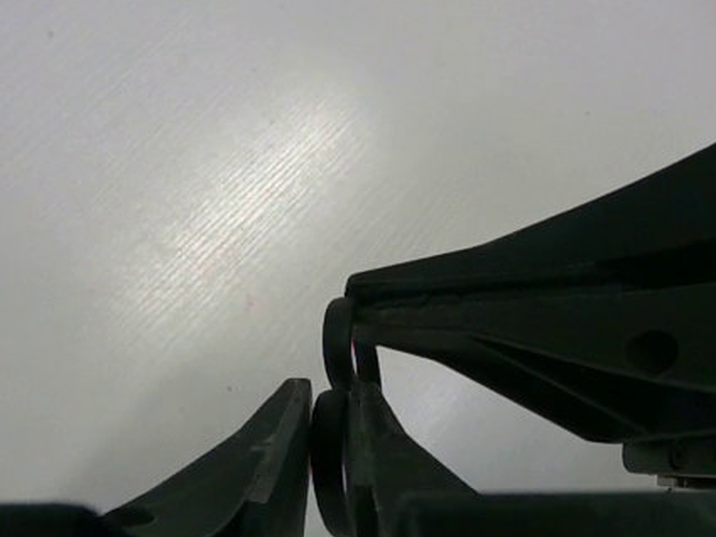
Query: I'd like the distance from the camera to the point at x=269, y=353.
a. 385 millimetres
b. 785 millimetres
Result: a
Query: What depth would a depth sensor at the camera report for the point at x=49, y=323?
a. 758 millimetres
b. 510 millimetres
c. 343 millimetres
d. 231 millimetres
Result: c
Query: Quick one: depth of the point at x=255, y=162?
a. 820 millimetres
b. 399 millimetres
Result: b
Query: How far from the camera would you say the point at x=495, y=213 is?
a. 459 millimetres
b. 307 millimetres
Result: a
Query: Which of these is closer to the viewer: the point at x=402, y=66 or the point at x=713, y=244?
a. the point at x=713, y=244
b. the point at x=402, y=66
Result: a
